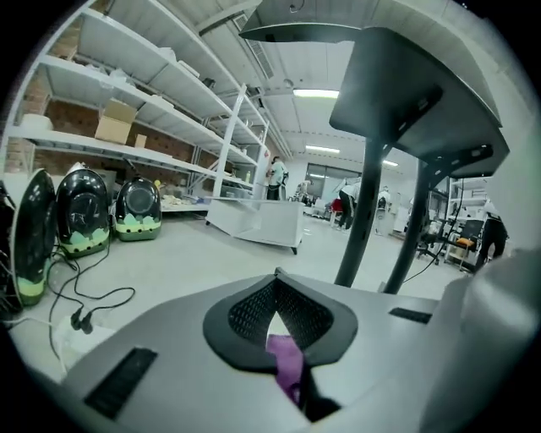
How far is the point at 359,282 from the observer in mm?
699

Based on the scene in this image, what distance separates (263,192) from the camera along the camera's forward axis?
10.307 ft

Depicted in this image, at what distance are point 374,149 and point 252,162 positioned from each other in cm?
220.2

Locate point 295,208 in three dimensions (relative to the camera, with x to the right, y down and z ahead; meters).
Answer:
(0.182, -0.035, 0.983)

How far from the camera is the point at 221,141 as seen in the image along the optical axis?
140.5 centimetres

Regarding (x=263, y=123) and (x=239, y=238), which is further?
(x=263, y=123)

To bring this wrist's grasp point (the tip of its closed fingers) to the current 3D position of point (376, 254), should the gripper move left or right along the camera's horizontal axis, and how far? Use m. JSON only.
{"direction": "right", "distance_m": 1.400}

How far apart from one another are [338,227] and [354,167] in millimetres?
3475

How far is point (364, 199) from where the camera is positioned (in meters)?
0.275

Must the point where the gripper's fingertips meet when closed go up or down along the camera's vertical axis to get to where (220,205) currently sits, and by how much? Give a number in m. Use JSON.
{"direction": "up", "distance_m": 0.123}

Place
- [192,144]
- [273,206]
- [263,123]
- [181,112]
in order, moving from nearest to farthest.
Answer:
[273,206] → [181,112] → [192,144] → [263,123]

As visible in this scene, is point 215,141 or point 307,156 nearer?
point 215,141

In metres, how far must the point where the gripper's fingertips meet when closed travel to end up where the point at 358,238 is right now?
0.269

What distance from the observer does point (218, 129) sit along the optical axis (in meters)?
1.916

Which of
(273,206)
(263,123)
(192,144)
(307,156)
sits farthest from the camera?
(307,156)

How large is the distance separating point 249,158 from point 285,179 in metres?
1.317

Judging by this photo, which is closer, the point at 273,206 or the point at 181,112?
the point at 273,206

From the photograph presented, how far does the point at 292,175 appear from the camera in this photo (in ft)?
18.571

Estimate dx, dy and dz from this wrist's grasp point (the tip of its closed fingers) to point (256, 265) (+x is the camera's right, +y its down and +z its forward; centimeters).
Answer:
(-10.4, 27.0, 64.6)

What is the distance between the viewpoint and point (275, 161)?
3083 millimetres

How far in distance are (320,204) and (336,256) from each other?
15.151ft

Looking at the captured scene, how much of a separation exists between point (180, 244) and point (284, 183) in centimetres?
280.9

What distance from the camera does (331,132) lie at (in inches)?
134.87

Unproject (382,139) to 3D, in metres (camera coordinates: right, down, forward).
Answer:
(0.270, -0.181, 0.228)

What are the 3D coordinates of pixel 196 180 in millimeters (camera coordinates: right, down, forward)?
(-1090, -468, 1664)

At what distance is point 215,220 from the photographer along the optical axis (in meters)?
1.227

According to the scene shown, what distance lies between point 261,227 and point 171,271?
72.2 centimetres
